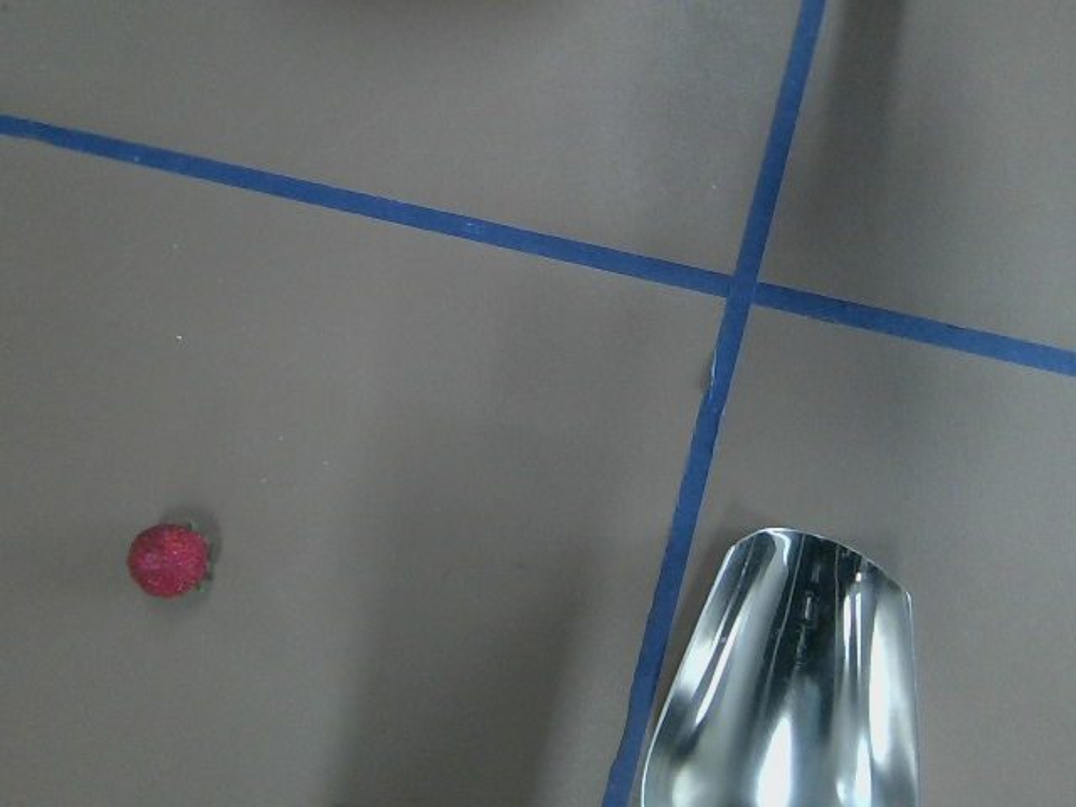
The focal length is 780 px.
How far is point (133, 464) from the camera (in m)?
0.354
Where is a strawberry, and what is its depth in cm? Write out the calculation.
Location: (167, 559)
Opposite edges: (169, 523), (169, 597)
Span in the image = 597 - 523 = 74 px
True span ≈ 3.1 cm
Distance from the camera = focal length × true span / span in the image = 780 × 3.1 / 74 = 32.7 cm
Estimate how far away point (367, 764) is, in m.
0.332
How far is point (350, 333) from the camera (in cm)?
35.1
